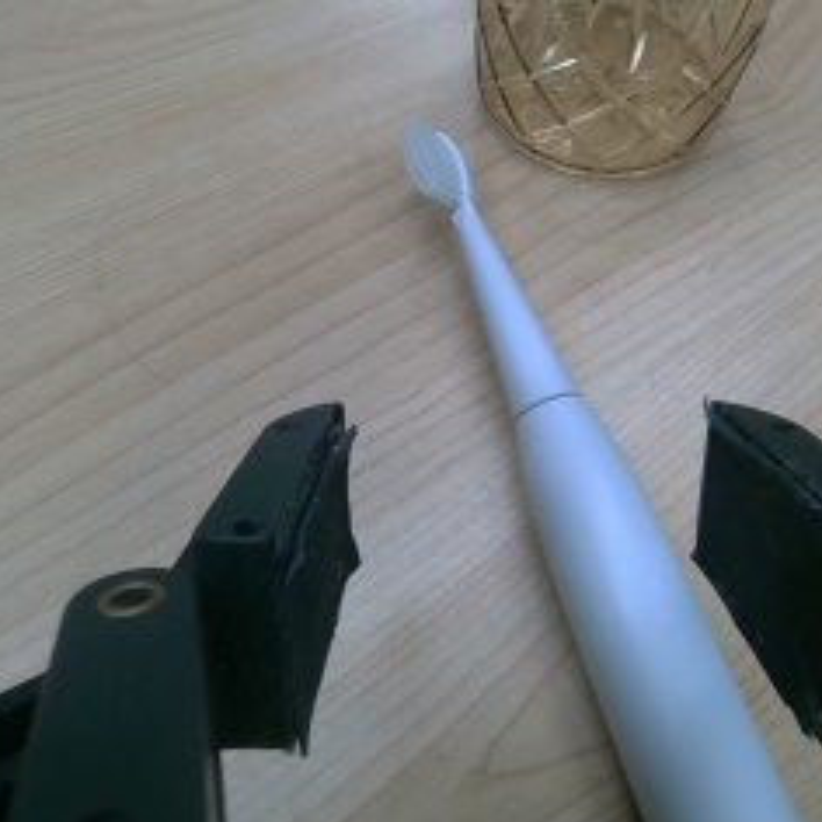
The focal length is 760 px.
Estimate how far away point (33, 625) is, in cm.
15.7
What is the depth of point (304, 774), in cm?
14.6
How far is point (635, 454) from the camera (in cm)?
17.3
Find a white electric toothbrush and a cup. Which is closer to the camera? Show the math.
White electric toothbrush: pixel (694, 757), depth ≈ 12.7 cm
Cup: pixel (607, 74), depth ≈ 17.3 cm
Depths: 12.7 < 17.3
Closer: white electric toothbrush
